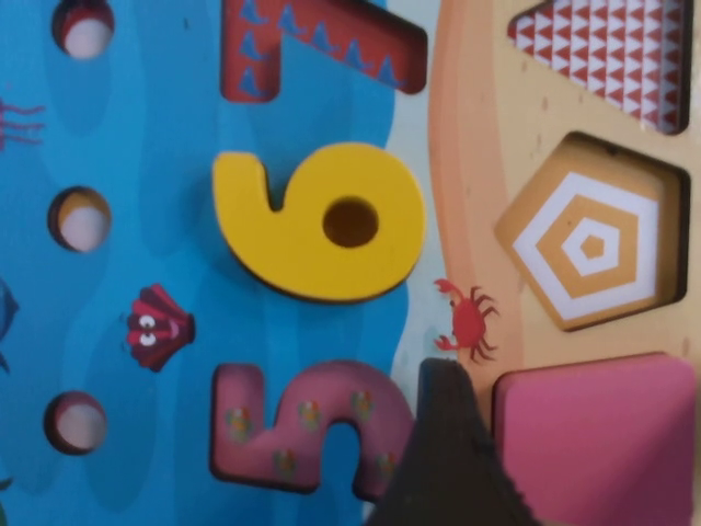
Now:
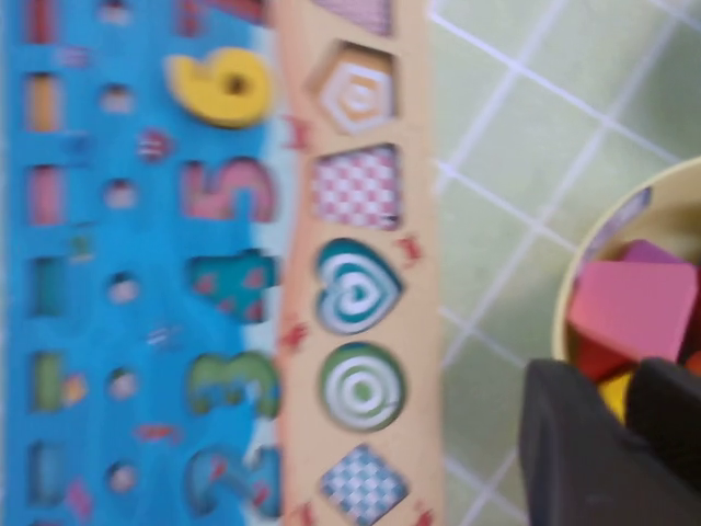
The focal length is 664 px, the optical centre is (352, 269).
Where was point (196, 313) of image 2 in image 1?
out of view
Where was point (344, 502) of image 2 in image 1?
out of view
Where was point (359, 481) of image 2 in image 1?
out of view
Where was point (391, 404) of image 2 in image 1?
out of view
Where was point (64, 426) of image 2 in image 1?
out of view
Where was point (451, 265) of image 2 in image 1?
out of view
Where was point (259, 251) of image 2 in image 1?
out of view
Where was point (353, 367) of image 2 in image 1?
out of view
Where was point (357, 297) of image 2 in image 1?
out of view
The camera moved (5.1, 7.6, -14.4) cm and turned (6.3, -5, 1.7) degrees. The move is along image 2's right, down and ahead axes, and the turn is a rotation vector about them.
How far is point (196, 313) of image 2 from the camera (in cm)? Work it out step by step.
Match in image 1: out of view, so can't triangulate
Depth ≈ 27.5 cm
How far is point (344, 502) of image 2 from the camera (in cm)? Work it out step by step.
Match in image 1: out of view, so can't triangulate
Depth ≈ 26.0 cm
